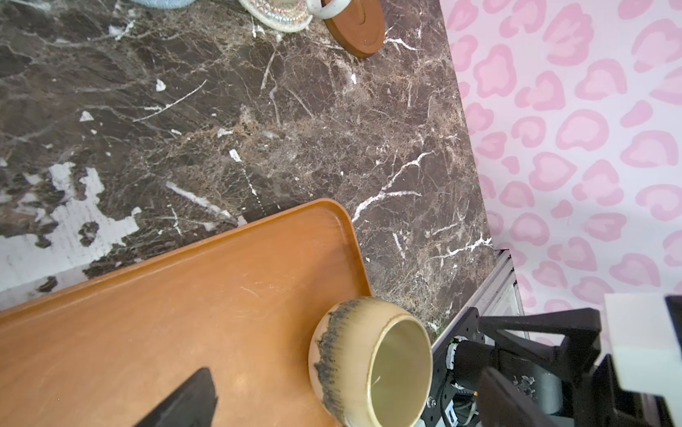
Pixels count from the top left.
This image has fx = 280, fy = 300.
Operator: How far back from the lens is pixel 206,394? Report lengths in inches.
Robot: 3.4 inches
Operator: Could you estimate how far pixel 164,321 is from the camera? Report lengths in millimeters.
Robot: 193 millimeters
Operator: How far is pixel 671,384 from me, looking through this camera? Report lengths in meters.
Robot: 0.106 meters
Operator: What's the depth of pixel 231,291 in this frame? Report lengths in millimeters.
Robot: 224 millimeters
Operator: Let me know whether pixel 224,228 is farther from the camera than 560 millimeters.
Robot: no
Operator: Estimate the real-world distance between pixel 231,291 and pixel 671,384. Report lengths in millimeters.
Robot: 251 millimeters
